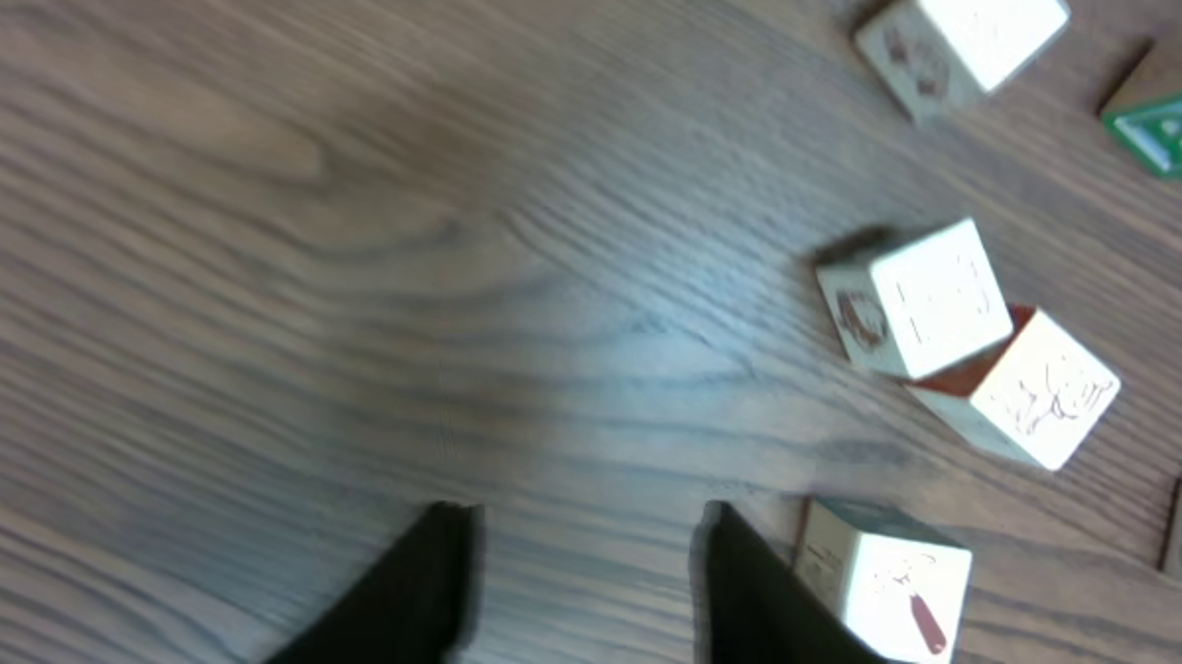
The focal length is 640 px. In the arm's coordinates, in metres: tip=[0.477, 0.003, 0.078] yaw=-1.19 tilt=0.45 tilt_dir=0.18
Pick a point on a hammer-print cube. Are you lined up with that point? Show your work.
Hammer-print cube: at (1021, 398)
Spot straight below the gripper: (531, 428)
Error right in the picture ≈ 0.121 m
Error up in the picture ≈ 0.012 m
Picture right, in the arm's axes = (cos(yaw), sin(yaw)) = (cos(-1.19), sin(-1.19)) = (0.372, -0.928)
Picture up, in the arm's axes = (-sin(yaw), cos(yaw)) = (0.928, 0.372)
Move = error right * picture right + error up * picture up = 0.121 * (0.372, -0.928) + 0.012 * (0.928, 0.372) = (0.056, -0.108) m
Target = tip + move = (0.477, 0.003) + (0.056, -0.108) = (0.533, -0.105) m
Distance to move = sqrt(0.056^2 + (-0.108)^2) = 0.122 m
Lined up (within 0.02 m)? 0.122 >= 0.02, so no
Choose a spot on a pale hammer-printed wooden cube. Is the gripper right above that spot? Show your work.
Pale hammer-printed wooden cube: at (911, 292)
Spot straight below the gripper: (531, 428)
Error right in the picture ≈ 0.091 m
Error up in the picture ≈ 0.038 m
Picture right, in the arm's axes = (cos(yaw), sin(yaw)) = (cos(-1.19), sin(-1.19)) = (0.372, -0.928)
Picture up, in the arm's axes = (-sin(yaw), cos(yaw)) = (0.928, 0.372)
Move = error right * picture right + error up * picture up = 0.091 * (0.372, -0.928) + 0.038 * (0.928, 0.372) = (0.069, -0.070) m
Target = tip + move = (0.477, 0.003) + (0.069, -0.070) = (0.546, -0.067) m
Distance to move = sqrt(0.069^2 + (-0.070)^2) = 0.098 m
Lined up (within 0.02 m)? 0.098 >= 0.02, so no
